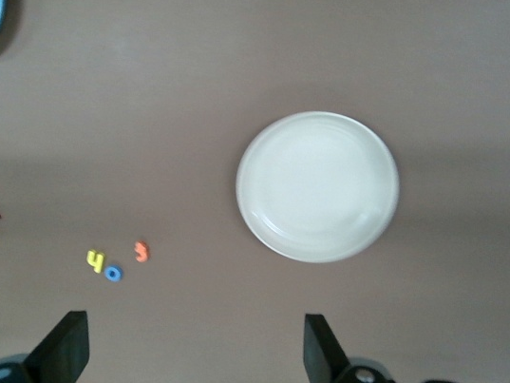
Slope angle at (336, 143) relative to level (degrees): 12°
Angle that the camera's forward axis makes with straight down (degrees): 17°
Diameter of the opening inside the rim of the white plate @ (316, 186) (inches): 7.5 inches
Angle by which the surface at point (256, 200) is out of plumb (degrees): 67°
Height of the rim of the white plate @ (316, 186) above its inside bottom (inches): 0.6 inches
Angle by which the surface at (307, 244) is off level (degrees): 20°
